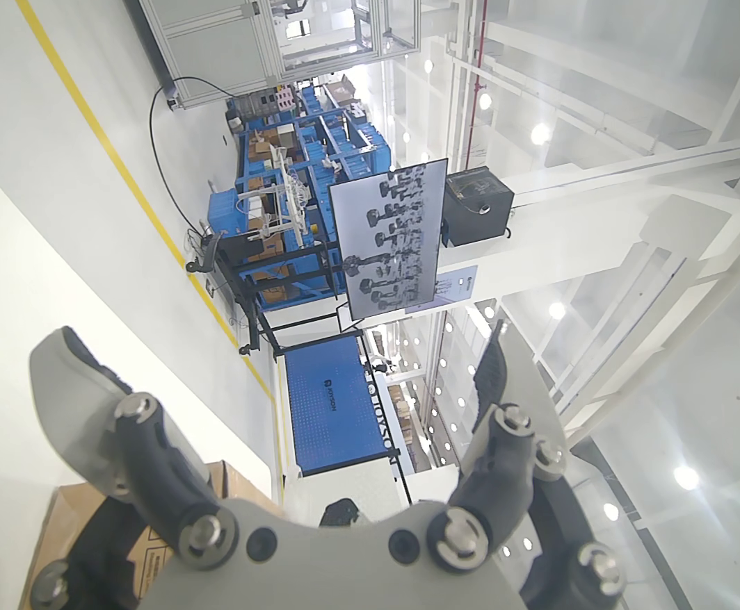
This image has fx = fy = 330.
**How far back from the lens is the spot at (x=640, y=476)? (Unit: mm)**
5332 mm.

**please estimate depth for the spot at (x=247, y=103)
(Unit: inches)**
186.1 in.

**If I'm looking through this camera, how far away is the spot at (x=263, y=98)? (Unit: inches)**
190.7 in.

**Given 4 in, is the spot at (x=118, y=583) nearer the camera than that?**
Yes.

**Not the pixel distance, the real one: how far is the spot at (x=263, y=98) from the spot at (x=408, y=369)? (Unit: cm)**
520.0 cm.

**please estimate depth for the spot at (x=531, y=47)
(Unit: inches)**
178.2 in.

